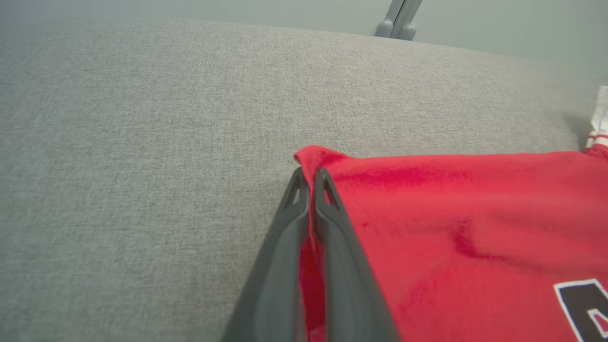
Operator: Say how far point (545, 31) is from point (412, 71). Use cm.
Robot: 75.9 cm
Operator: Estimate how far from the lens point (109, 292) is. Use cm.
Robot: 9.7 cm
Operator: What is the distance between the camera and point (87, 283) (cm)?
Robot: 9.8 cm
